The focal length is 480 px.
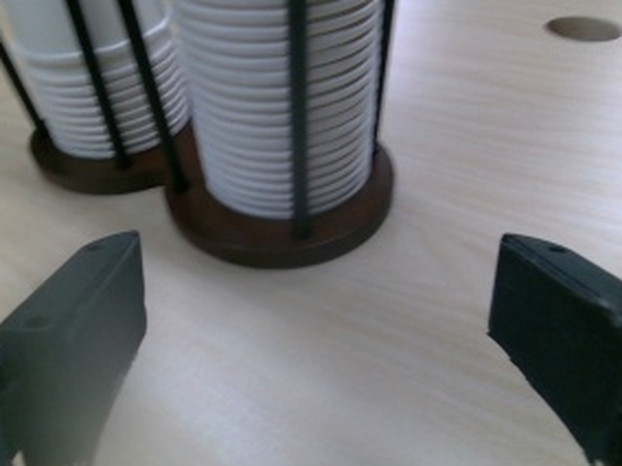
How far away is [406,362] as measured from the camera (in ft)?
0.53

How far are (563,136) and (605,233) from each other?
0.236ft

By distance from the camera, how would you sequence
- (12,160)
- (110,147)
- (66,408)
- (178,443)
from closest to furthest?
(66,408)
(178,443)
(110,147)
(12,160)

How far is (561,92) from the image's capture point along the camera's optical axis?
0.29m

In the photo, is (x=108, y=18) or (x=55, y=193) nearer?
(x=108, y=18)

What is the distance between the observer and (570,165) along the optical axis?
0.777ft

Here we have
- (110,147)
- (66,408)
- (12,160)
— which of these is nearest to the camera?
(66,408)

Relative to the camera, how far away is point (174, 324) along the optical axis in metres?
0.17

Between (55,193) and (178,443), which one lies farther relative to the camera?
(55,193)

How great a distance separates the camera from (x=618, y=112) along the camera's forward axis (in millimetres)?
270

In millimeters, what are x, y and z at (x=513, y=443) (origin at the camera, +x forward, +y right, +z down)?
(142, 58, 61)

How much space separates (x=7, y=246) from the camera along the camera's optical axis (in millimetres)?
206

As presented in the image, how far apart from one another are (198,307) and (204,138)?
0.219 ft

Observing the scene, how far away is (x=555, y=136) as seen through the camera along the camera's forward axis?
10.03 inches

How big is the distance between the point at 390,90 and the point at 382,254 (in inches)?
5.54

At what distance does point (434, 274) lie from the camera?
18.9 cm

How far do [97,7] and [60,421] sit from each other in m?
0.18

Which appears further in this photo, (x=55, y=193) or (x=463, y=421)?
(x=55, y=193)

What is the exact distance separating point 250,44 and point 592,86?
0.24 metres

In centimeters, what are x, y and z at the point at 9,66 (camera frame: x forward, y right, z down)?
(22.3, -14.9, -8.3)

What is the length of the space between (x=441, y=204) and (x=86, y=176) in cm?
16.9

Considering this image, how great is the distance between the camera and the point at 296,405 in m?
0.15

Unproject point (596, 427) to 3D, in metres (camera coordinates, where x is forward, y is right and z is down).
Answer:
(0.072, 0.041, 0.028)
